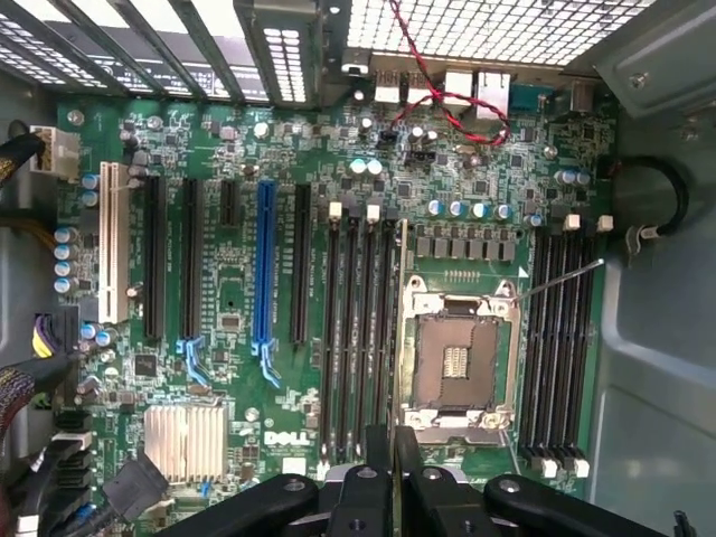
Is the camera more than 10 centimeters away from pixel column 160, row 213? yes
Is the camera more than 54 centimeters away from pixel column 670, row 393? no
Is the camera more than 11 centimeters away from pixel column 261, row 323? yes
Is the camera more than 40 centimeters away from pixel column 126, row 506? no
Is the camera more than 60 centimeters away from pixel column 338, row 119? no
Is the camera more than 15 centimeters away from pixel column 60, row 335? yes
